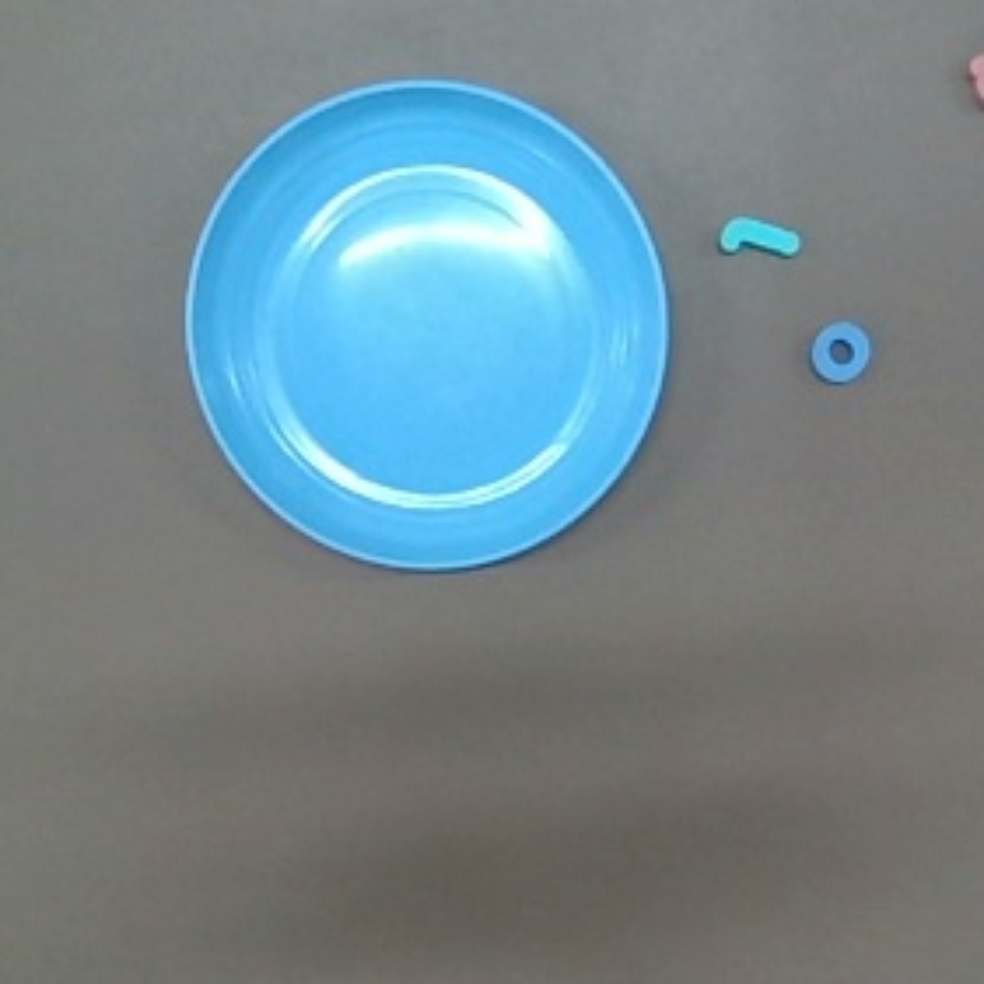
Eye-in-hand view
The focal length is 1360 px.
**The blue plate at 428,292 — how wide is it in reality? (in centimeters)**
19.6

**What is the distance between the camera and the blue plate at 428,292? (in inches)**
22.5

